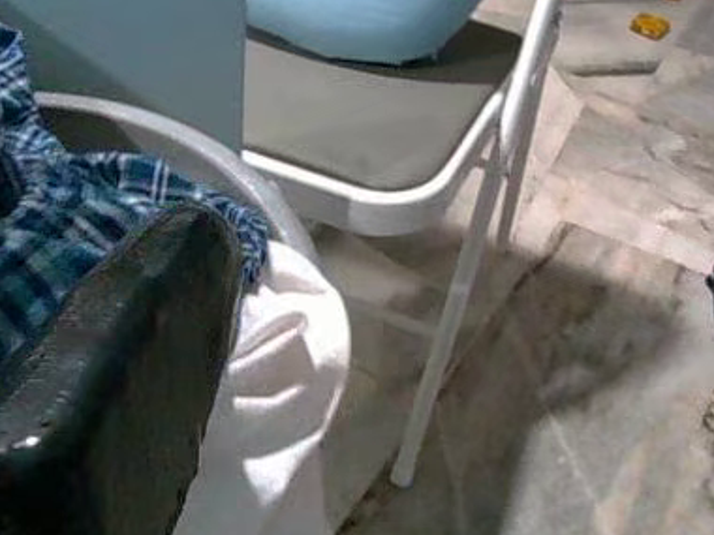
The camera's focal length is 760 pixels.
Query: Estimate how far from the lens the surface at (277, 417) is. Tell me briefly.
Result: Close to 23.6 cm.
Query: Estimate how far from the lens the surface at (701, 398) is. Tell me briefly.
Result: Close to 100.8 cm.
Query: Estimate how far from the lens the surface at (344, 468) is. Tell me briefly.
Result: Close to 92.5 cm.
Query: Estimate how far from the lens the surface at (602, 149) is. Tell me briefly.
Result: Close to 136.1 cm.
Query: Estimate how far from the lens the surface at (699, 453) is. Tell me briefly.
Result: Close to 95.1 cm.
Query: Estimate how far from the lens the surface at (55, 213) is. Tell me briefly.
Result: Close to 25.6 cm.
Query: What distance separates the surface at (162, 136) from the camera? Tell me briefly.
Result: It's about 39.3 cm away.
